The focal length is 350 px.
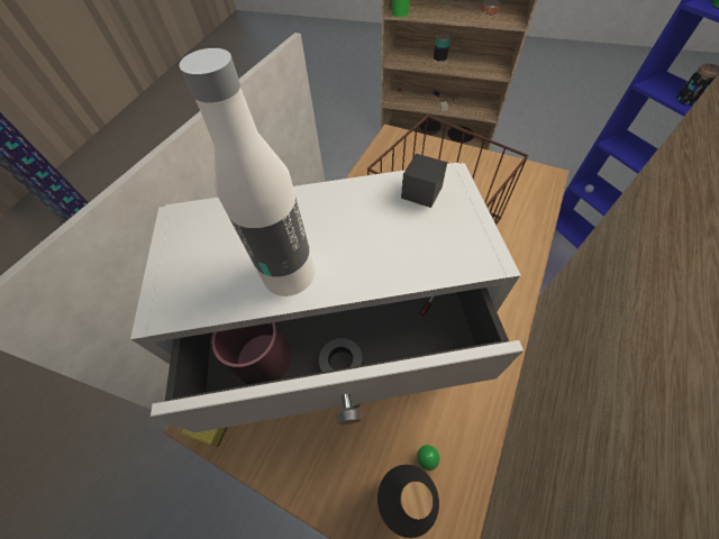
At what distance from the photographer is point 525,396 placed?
3.818 ft

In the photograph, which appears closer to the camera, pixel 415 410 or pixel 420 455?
pixel 420 455

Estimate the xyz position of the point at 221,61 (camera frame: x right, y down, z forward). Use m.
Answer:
(-0.080, -0.121, 0.203)

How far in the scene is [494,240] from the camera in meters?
0.41

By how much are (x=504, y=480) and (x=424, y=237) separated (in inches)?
39.06

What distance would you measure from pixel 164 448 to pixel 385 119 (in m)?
2.07

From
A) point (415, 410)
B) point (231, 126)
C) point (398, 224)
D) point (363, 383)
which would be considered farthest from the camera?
point (415, 410)

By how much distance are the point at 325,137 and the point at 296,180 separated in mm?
1103

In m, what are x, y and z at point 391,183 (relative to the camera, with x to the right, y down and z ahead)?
(0.043, -0.116, 0.470)

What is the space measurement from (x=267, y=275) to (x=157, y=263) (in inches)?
6.35

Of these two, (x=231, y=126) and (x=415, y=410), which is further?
(x=415, y=410)

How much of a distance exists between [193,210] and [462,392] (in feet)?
1.86

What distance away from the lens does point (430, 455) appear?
0.58 metres

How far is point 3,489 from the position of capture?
125.2 cm

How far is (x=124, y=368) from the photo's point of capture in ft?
2.91

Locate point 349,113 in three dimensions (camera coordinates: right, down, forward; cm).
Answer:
(-6.6, -108.1, 241.9)

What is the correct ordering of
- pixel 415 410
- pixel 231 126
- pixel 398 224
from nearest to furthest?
pixel 231 126 < pixel 398 224 < pixel 415 410

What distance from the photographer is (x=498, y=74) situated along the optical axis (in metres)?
1.76

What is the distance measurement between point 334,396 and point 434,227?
0.23m

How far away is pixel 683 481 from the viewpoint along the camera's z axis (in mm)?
422

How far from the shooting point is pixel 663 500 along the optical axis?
441mm

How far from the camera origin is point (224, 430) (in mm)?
647

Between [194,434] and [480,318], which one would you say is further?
[194,434]
